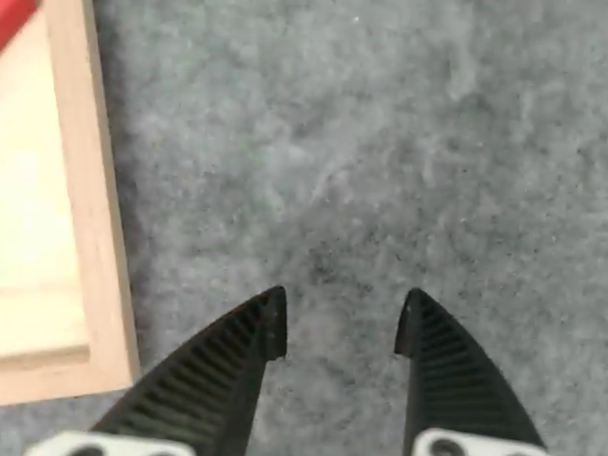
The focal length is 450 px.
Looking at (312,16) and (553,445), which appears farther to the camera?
(553,445)

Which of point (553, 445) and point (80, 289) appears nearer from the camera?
point (80, 289)

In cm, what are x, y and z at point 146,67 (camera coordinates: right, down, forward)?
(-4.5, -4.6, 13.1)

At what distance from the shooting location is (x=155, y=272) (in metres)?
0.14

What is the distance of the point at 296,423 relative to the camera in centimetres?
14.4

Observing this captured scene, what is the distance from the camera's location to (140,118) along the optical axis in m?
0.13

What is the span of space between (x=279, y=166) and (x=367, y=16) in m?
0.05

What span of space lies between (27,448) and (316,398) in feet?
0.29

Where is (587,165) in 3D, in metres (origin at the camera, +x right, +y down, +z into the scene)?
(0.092, -0.020, 0.148)

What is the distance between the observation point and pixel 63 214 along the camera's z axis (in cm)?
13.1

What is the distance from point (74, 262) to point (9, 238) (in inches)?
0.74

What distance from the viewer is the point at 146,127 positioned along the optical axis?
13.2 cm

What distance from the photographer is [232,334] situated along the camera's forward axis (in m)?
0.11

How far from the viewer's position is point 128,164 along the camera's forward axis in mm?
133

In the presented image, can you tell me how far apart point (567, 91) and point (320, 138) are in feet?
0.26

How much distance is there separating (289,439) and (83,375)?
65 millimetres

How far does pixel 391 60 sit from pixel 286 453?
126 mm

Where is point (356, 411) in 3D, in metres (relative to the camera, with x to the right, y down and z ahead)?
(0.017, 0.059, 0.146)

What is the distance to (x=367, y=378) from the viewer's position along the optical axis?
0.478ft

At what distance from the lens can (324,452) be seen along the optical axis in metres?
0.15
